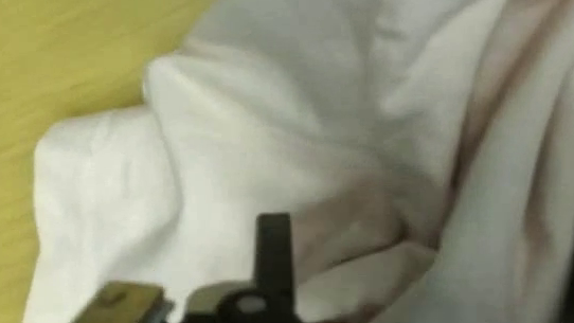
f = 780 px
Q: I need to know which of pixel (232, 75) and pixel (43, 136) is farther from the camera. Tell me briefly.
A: Measured from the camera, the farther of pixel (232, 75) and pixel (43, 136) is pixel (43, 136).
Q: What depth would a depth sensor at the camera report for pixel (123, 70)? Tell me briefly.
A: The distance from the camera to pixel (123, 70) is 24.4 cm.
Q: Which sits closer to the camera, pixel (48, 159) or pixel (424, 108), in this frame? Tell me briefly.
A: Of pixel (424, 108) and pixel (48, 159), the one nearer the lens is pixel (424, 108).
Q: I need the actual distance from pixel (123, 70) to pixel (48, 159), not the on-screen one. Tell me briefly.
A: The direct distance between pixel (123, 70) and pixel (48, 159) works out to 3.6 cm.
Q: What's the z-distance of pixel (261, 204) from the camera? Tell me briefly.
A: Pixel (261, 204) appears at a camera distance of 18.4 cm.
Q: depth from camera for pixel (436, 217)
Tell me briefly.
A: Along the camera's viewing axis, pixel (436, 217) is 17.0 cm out.
